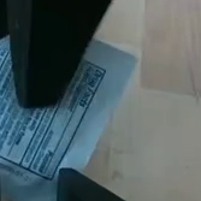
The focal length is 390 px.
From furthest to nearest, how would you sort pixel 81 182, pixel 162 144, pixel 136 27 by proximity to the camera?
pixel 136 27 → pixel 162 144 → pixel 81 182

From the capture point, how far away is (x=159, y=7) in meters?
0.168

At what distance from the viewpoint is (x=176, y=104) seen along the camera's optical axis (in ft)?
0.458

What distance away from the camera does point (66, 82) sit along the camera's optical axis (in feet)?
0.338

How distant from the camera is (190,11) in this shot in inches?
6.68

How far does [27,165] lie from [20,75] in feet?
0.088

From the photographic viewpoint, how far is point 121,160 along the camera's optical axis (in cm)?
12.2

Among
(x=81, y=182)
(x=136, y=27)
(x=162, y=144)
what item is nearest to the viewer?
(x=81, y=182)

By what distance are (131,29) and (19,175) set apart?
0.078m

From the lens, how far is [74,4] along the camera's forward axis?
0.092 m

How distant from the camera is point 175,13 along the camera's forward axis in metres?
0.167

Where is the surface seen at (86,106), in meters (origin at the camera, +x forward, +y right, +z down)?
(0.109, -0.004, 0.002)

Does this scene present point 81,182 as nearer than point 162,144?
Yes

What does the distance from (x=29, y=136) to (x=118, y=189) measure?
3.1cm

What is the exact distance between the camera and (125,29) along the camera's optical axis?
158 mm

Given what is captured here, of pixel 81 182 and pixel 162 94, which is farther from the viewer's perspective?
pixel 162 94

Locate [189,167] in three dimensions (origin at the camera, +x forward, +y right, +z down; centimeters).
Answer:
(12.5, 2.5, 2.0)

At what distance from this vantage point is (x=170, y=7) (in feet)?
0.554

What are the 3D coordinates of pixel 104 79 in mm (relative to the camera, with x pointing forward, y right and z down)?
(110, 0, -6)

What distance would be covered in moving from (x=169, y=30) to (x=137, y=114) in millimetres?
43

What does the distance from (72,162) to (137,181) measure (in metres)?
0.021

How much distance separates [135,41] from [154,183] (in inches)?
2.26
